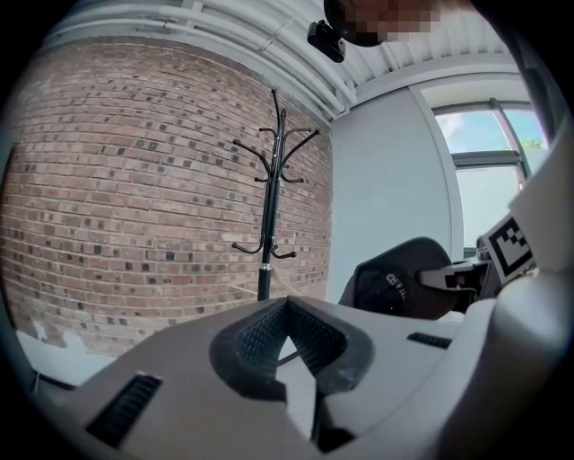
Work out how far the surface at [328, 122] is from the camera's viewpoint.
149.1 cm
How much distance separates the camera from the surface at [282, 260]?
98.0 cm
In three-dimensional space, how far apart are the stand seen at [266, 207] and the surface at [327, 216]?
96.3 cm
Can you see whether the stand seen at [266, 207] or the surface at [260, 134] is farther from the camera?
The surface at [260, 134]
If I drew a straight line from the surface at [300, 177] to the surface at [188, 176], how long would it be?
84.0 cm
